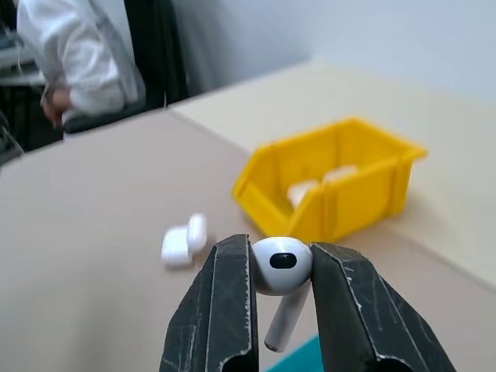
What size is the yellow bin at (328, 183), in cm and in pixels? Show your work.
Physical span ≈ 18.8 cm
Opposite edges: (245, 210), (426, 153)
Apparent span = √((426 - 245)² + (210 - 153)²) = 190 px
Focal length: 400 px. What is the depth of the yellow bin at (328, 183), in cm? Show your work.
Depth = focal length · physical span / apparent span = 400 · 18.8 / 190 = 39.6 cm
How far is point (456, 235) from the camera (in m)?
0.39
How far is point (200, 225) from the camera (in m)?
0.40
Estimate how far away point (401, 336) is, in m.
0.06
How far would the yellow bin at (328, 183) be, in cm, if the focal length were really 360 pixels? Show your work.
Depth = focal length · physical span / apparent span = 360 · 18.8 / 190 = 35.6 cm
